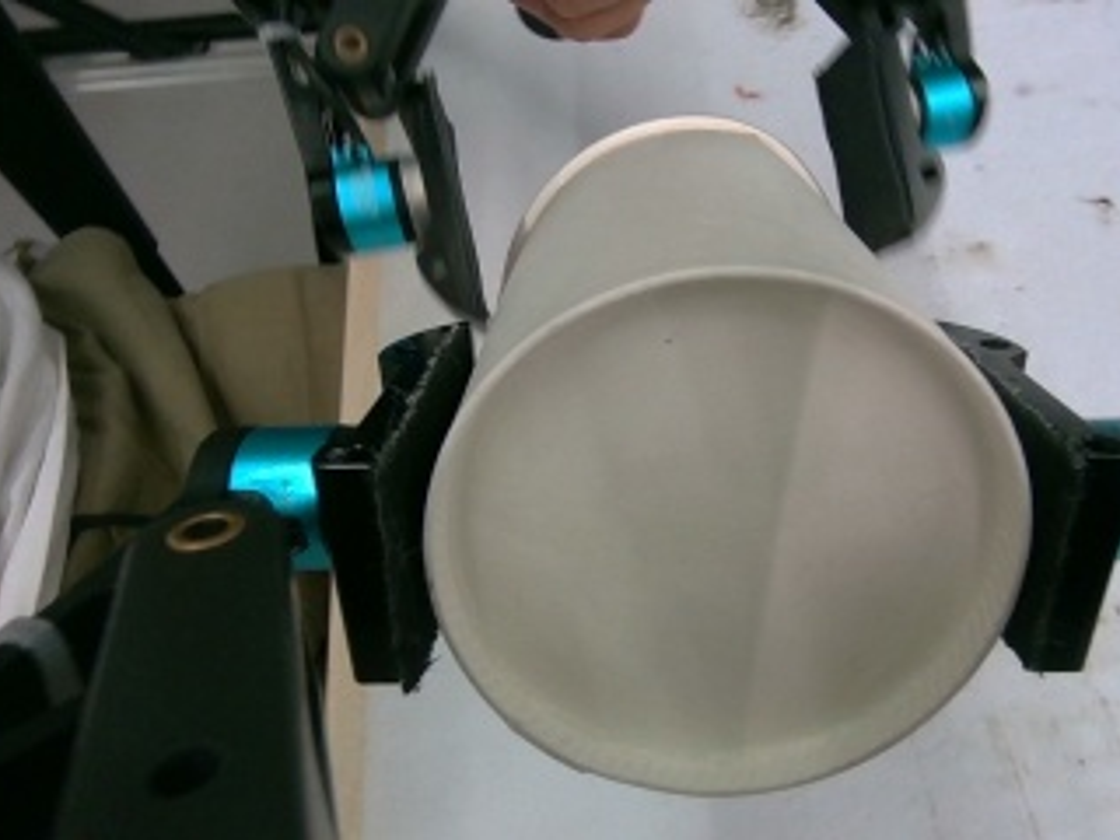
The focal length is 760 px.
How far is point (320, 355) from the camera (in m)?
0.360
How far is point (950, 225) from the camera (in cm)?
26.5
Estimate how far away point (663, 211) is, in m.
0.084
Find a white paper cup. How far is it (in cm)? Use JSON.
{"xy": [733, 526], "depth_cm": 7.8}
